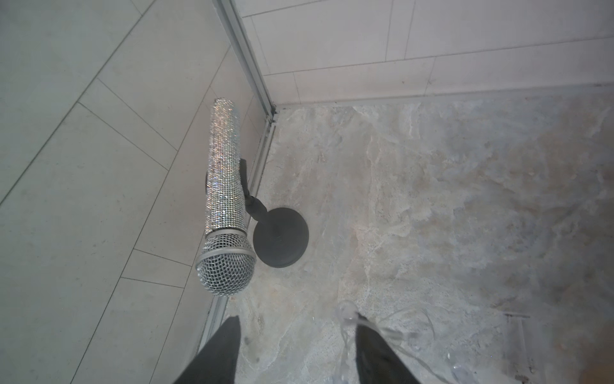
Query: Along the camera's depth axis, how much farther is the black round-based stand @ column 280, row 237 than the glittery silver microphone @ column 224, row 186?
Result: 0.201 m
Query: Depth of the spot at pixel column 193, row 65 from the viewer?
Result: 0.347 m
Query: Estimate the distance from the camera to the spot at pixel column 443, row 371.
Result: 0.294 m
